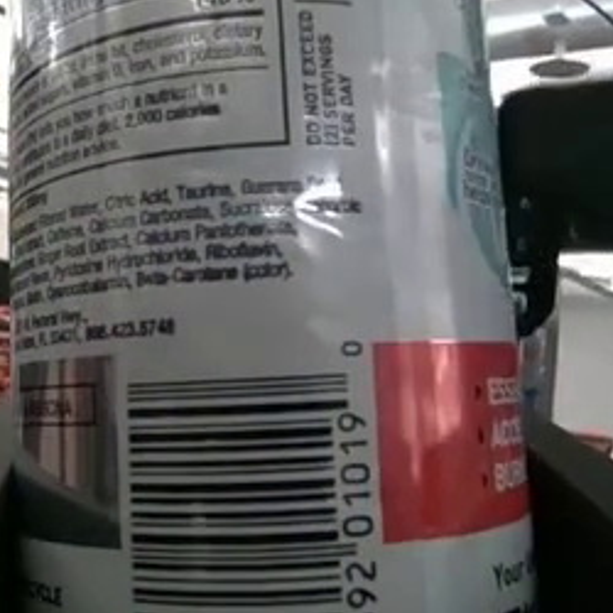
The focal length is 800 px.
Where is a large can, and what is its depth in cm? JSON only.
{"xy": [280, 589], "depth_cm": 6.8}
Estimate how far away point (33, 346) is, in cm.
8.2
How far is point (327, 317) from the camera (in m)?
0.071
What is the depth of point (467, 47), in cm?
8.3
